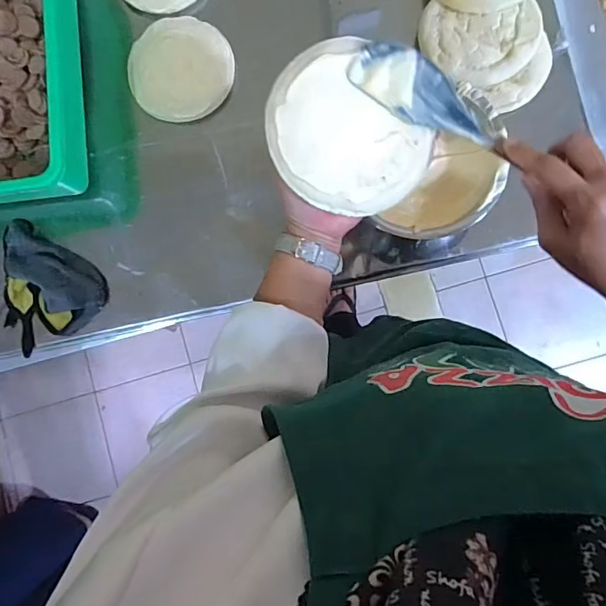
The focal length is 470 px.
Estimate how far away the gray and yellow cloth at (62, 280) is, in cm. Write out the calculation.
Edge pixels: (25, 220), (25, 358)
Actual size: about 18.7 cm
Apparent size = 358 - 220 = 138 px
Distance = focal length * actual size / apparent size = 470 * 18.7 / 138 = 63.7 cm
